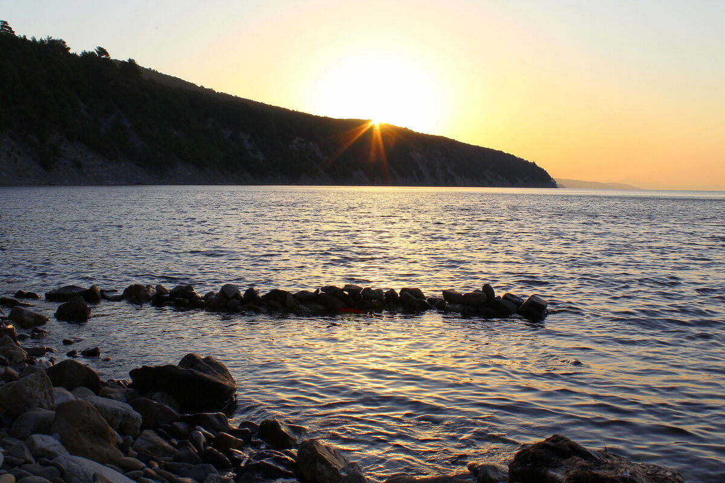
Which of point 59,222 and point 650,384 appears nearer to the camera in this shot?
point 650,384

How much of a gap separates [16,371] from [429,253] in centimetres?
2643

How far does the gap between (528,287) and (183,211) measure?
49635mm

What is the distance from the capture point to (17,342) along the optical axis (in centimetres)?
1305

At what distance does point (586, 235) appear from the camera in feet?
162

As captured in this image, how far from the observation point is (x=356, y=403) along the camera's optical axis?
33.8 feet

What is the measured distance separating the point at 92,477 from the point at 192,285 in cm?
1644

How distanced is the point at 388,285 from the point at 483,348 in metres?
9.11

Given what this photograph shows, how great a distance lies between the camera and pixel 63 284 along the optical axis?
845 inches

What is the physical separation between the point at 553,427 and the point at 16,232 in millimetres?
38763

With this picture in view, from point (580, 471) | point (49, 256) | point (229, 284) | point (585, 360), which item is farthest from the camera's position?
point (49, 256)

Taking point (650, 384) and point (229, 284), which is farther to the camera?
point (229, 284)

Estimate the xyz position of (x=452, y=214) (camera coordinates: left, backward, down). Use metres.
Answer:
(-12.16, -77.00, -3.65)

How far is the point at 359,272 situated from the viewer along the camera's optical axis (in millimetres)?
26125

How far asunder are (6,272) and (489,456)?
74.6 feet

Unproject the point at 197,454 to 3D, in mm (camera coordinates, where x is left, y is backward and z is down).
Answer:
(2255, -7777, 2925)

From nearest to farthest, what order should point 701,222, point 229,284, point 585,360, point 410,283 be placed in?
point 585,360
point 229,284
point 410,283
point 701,222

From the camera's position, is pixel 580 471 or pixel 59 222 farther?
pixel 59 222

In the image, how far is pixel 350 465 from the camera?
7848mm

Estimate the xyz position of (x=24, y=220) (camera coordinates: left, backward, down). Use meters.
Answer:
(27.32, -45.91, -1.68)

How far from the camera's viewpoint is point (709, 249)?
128 feet

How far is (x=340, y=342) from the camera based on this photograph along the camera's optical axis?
570 inches

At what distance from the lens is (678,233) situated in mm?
52812
